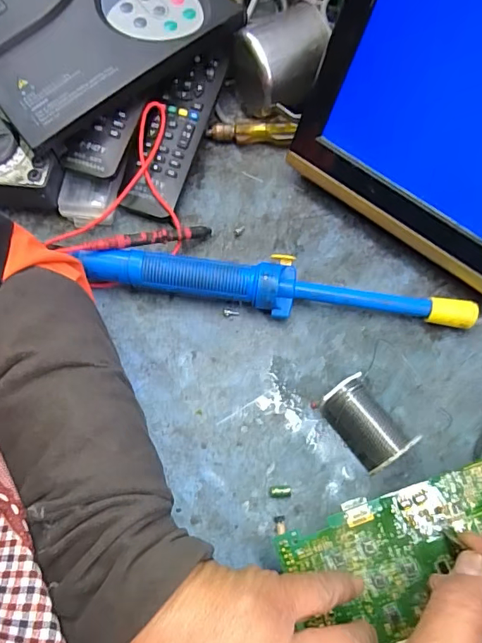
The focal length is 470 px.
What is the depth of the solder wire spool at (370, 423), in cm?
32.2
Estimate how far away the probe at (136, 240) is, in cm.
36.1
